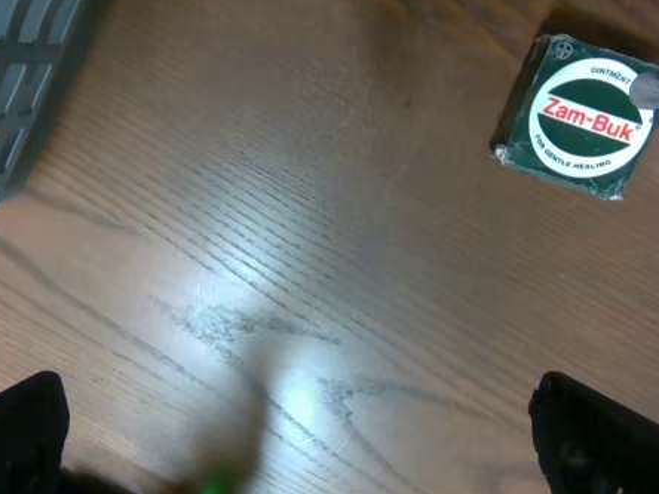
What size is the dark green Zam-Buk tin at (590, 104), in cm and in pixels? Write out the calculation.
True size: about 6.5 cm
Opposite edges: (562, 184), (609, 50)
Size in pixels = sqrt((609 - 562)^2 + (184 - 50)^2) = 142 px
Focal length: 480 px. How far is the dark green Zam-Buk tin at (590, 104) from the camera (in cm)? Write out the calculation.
Distance = focal length * true size / size in pixels = 480 * 6.5 / 142 = 22.0 cm
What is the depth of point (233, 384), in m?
0.323
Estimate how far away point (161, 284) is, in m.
0.311
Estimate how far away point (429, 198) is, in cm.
27.3
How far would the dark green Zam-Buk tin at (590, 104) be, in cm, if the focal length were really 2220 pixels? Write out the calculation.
Distance = focal length * true size / size in pixels = 2220 * 6.5 / 142 = 101.6 cm
